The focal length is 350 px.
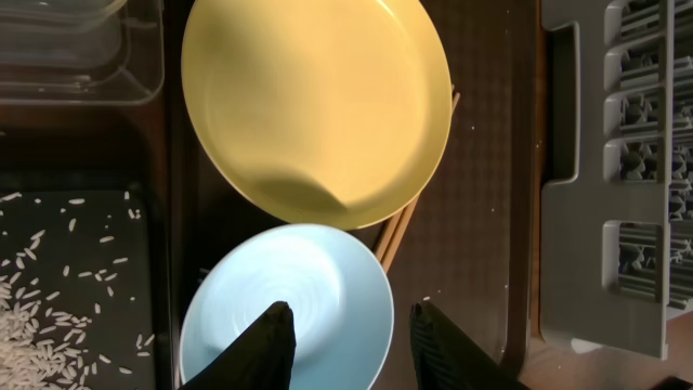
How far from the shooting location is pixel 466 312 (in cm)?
30.9

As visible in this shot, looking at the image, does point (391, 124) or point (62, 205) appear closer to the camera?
point (62, 205)

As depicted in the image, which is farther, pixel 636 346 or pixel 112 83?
pixel 636 346

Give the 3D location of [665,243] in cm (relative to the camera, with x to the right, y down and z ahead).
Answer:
(24.6, 3.7, 27.1)

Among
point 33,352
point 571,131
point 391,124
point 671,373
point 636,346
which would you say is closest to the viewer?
point 33,352

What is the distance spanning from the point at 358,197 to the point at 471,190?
0.12 m

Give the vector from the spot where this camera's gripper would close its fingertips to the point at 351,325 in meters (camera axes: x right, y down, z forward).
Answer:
(0.002, 0.055, 0.144)

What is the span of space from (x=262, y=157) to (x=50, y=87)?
0.11m

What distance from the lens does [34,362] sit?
172mm

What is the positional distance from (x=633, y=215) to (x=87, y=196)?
0.38 meters

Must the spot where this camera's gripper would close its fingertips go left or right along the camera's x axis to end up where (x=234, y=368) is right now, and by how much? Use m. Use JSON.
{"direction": "left", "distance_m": 0.019}

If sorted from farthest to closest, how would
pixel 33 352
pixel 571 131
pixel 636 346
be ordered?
pixel 571 131, pixel 636 346, pixel 33 352

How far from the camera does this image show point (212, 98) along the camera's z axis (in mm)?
204

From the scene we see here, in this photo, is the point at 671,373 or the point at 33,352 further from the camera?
the point at 671,373

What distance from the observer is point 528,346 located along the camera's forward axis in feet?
1.15

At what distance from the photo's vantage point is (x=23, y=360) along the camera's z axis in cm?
17.0

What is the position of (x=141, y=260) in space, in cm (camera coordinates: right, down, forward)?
(-11.5, 3.6, 19.4)

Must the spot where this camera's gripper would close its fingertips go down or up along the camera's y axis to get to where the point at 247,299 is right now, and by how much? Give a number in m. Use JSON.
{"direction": "down", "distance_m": 0.032}

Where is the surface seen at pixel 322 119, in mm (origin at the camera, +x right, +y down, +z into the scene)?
(-18, -52, 240)

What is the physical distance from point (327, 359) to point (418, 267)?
3.92 inches

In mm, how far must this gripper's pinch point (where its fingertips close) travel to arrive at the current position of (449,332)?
32

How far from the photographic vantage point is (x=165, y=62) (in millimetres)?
197

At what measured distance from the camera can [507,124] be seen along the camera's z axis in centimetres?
32.6

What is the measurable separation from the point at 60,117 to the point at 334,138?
15.2cm

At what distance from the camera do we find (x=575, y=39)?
31.8cm

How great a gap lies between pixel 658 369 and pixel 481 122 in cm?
46.1

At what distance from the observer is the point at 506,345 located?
334 mm
